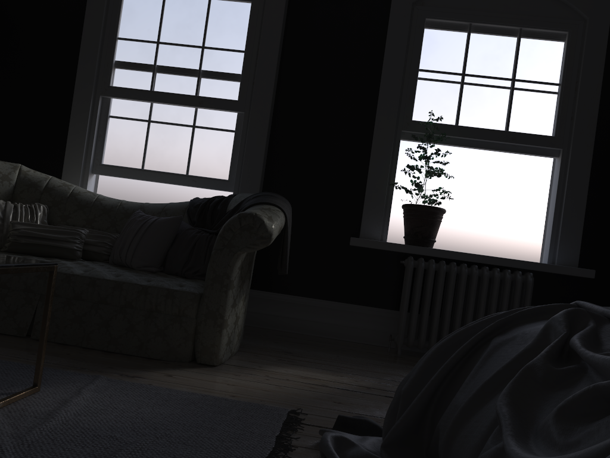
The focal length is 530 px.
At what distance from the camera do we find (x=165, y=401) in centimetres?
238

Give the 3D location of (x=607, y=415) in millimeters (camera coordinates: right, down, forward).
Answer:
(606, 352, 1057)

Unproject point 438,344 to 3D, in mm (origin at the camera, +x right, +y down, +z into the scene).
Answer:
(539, 422, 2127)

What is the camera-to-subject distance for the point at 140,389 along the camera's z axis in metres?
2.50

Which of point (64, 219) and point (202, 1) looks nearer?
point (64, 219)

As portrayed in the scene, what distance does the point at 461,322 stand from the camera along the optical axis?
4.47 m

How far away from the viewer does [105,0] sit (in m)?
4.86

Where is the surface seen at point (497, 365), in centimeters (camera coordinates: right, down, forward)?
(63, 41, 172)

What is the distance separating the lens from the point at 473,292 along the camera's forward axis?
4.26m

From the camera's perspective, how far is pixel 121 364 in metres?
2.92

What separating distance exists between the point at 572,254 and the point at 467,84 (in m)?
1.70

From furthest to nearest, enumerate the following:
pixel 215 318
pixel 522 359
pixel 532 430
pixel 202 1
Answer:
pixel 202 1 → pixel 215 318 → pixel 522 359 → pixel 532 430

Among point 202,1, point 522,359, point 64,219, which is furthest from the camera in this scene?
point 202,1

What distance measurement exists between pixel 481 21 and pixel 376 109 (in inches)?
45.5

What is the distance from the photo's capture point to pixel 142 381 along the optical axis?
2.65 m

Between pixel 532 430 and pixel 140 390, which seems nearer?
pixel 532 430

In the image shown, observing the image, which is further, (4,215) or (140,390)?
(4,215)

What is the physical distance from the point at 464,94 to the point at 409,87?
0.48m

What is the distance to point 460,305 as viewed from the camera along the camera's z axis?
14.0ft

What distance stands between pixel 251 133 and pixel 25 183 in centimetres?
189

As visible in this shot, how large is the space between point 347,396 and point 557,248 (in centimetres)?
258

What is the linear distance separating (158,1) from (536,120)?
140 inches

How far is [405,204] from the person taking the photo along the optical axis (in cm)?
446
